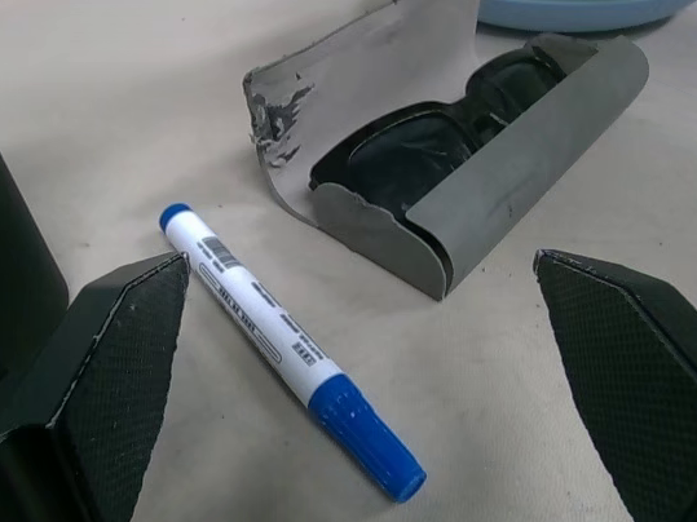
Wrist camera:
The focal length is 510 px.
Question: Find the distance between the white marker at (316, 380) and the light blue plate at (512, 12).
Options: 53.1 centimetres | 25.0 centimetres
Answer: 25.0 centimetres

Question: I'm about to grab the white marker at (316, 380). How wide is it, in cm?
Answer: 1.3 centimetres

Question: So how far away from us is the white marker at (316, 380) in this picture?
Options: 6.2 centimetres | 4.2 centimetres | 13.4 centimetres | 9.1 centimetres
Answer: 13.4 centimetres

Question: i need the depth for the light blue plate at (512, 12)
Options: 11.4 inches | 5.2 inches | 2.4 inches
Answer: 11.4 inches

